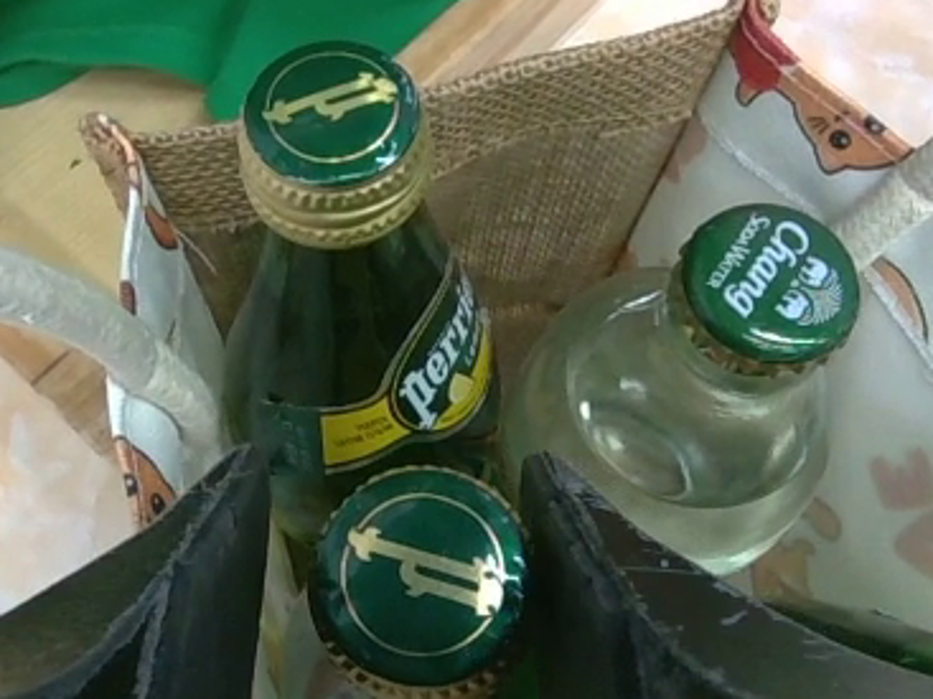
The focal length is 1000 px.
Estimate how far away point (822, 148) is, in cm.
19.1
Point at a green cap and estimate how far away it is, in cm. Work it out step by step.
Position in the image: (418, 570)
Opposite edges: (418, 468), (418, 687)
Apparent size = 687 - 468 = 219 px
Physical size: about 2.5 cm
Distance from the camera = focal length * physical size / apparent size = 1000 * 2.5 / 219 = 11.4 cm
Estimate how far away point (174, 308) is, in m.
0.189
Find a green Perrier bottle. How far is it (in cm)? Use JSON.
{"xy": [362, 359], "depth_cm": 17.8}
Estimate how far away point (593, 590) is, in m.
0.094
